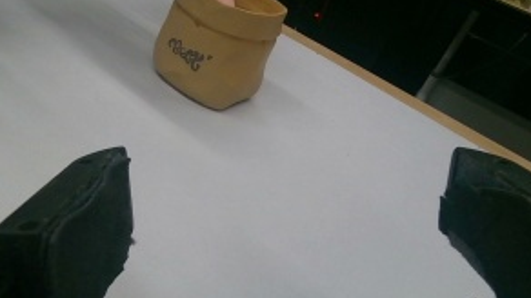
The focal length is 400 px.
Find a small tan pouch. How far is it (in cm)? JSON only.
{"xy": [215, 40], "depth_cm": 26.1}
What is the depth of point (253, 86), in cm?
29.9
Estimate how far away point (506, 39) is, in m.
1.48
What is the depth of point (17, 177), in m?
0.19
